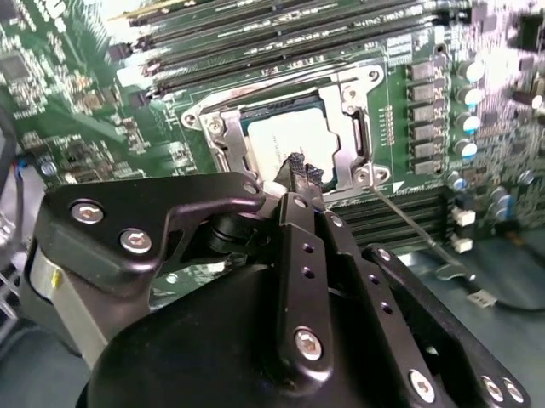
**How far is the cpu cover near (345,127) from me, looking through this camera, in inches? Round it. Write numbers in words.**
Seven inches.

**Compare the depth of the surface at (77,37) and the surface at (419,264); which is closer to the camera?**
The surface at (77,37).

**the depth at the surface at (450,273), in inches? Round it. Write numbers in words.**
Eight inches.

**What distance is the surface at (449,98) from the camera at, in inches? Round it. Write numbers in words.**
Seven inches.

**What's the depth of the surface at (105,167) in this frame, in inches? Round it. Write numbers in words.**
Seven inches.

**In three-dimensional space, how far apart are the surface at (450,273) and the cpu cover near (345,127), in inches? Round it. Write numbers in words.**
Four inches.

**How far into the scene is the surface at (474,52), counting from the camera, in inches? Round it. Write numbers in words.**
Six inches.

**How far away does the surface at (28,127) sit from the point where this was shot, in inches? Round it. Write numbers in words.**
Seven inches.

